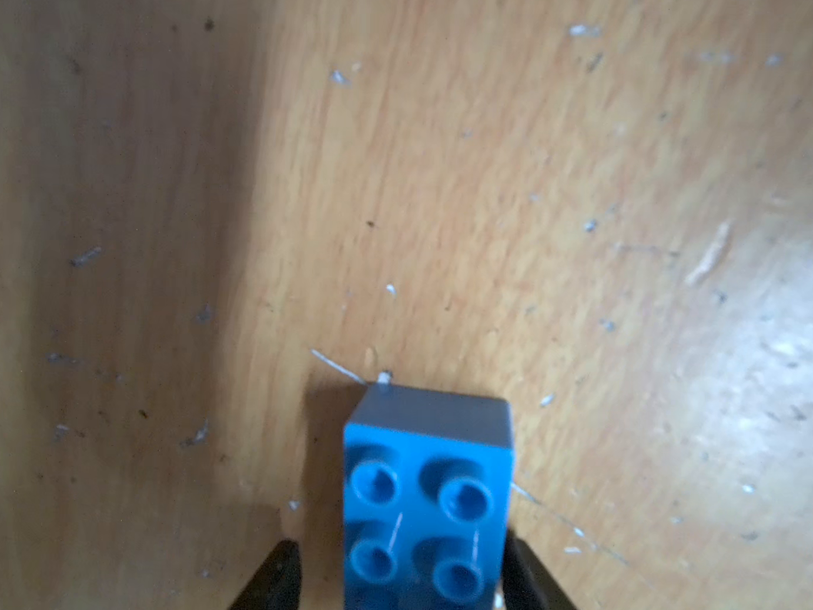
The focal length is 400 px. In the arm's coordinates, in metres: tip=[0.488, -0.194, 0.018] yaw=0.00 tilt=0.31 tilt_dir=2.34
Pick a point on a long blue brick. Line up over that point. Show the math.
Long blue brick: pixel (425, 527)
Spot straight below the gripper: (392, 557)
Error right in the picture: about 0.009 m
Error up in the picture: about 0.020 m
Picture right, in the arm's axes = (cos(yaw), sin(yaw)) = (cos(0.00), sin(0.00)) = (1.000, 0.000)
Picture up, in the arm's axes = (-sin(yaw), cos(yaw)) = (0.000, 1.000)
Move = error right * picture right + error up * picture up = 0.009 * (1.000, 0.000) + 0.020 * (0.000, 1.000) = (0.009, 0.020) m
Target = tip + move = (0.488, -0.194) + (0.009, 0.020) = (0.497, -0.174) m
Length of the move = sqrt(0.009^2 + 0.020^2) = 0.022 m
Lined up to begin with (within 0.02 m)? 0.022 >= 0.02, so no
